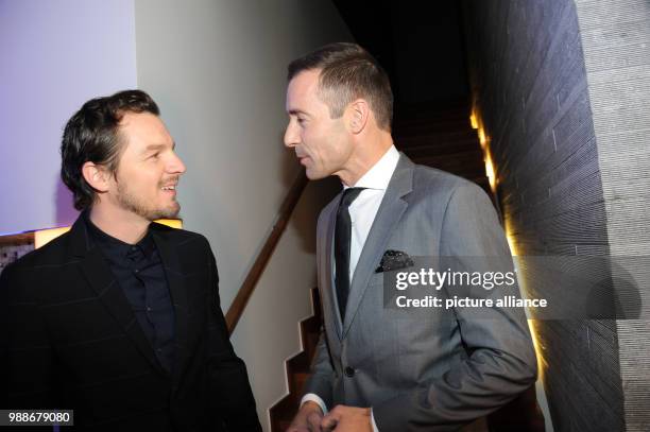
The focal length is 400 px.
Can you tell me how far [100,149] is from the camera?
5.03 feet

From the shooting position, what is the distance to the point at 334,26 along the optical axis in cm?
629

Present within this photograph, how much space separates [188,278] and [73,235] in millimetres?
446

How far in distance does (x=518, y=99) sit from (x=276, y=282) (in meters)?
2.16

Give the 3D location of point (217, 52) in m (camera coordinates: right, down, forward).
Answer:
(-0.75, -1.14, 2.78)

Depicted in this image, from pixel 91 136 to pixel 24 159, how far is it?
855 millimetres

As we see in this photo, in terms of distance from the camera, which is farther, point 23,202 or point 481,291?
point 23,202

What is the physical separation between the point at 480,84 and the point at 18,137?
4.53m

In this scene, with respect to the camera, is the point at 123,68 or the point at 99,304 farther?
the point at 123,68

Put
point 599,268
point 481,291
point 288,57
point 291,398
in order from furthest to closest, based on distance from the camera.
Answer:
point 288,57
point 291,398
point 599,268
point 481,291

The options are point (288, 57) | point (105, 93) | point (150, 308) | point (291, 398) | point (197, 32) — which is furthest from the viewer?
point (288, 57)

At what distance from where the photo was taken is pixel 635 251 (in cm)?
107

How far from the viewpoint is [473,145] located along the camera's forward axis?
5.27 meters

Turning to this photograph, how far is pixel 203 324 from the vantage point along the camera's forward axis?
162 centimetres

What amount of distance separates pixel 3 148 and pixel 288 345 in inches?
90.8

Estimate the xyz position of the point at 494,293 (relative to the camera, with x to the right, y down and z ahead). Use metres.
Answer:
(0.42, 0.19, 0.99)

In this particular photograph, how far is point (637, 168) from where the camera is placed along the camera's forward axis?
3.47ft

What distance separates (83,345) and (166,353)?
0.27 meters

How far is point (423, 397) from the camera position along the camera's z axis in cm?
102

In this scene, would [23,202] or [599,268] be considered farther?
[23,202]

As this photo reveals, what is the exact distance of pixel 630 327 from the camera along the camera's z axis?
1097 mm

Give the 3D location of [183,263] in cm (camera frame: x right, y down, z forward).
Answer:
(-59, 20, 167)

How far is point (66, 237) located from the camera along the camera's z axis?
58.6 inches
